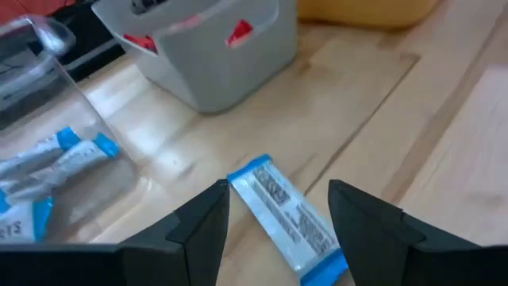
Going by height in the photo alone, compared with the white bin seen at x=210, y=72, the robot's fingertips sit lower.
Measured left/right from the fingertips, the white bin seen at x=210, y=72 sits 4.5 cm left.
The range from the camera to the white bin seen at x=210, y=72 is 19.7 cm.
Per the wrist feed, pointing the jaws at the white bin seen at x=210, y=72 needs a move up.
